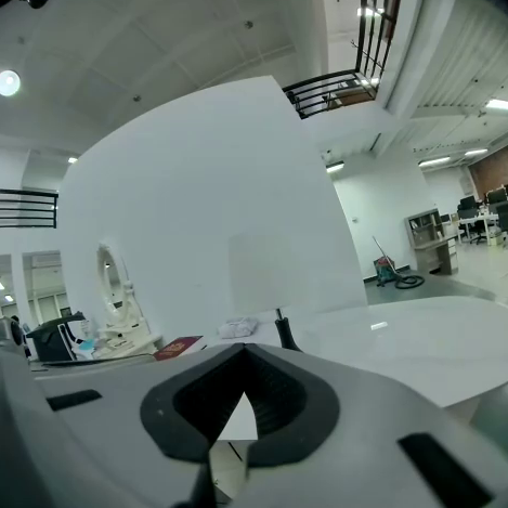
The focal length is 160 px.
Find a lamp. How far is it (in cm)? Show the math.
Location: (266, 274)
Edges: (232, 291), (307, 291)
Size in pixels = 307 - 232 = 75 px
Real size ≈ 15.9 cm
Distance = focal length × real size / size in pixels = 160 × 15.9 / 75 = 33.9 cm
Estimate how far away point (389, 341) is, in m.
0.314
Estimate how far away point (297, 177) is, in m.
0.631
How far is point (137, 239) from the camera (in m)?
1.046
